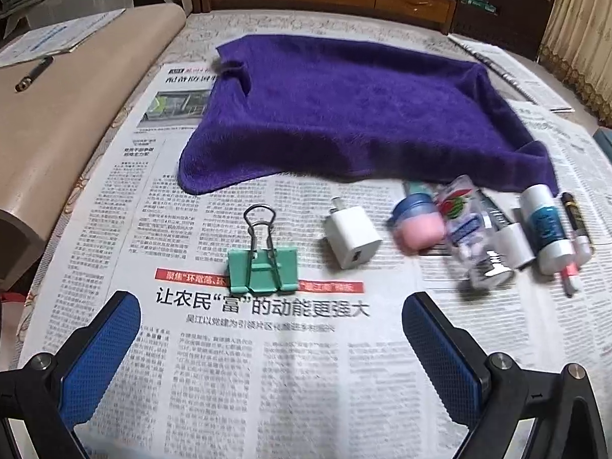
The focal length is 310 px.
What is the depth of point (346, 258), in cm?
18.8
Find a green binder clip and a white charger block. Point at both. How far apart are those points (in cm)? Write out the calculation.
Green binder clip: at (267, 270), depth ≈ 18.3 cm
White charger block: at (352, 236), depth ≈ 18.4 cm
Gap in the image plane ≈ 5.5 cm
Depth gap = 18.4 - 18.3 = 0.1 cm
Total distance = √(gap in the image plane² + depth gap²) = √(5.5² + 0.1²) = 5.5 cm
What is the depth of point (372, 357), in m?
0.160
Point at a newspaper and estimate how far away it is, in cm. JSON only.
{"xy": [298, 402], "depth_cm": 14.5}
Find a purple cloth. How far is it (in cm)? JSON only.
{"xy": [292, 104], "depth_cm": 30.9}
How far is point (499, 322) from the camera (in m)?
0.167
